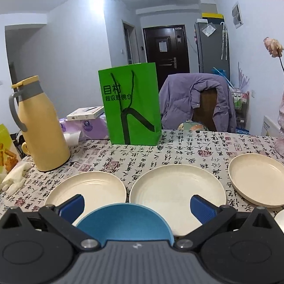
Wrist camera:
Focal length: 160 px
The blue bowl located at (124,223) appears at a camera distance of 25.0 cm.
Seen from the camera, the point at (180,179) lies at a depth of 39.3 cm.
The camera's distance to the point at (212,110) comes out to 107.2 cm.
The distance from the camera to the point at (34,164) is 54.1 cm.
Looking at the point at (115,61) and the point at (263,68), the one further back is the point at (115,61).
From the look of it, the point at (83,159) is 53.4 cm from the camera.
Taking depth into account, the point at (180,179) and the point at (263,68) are 159.2 cm apart.
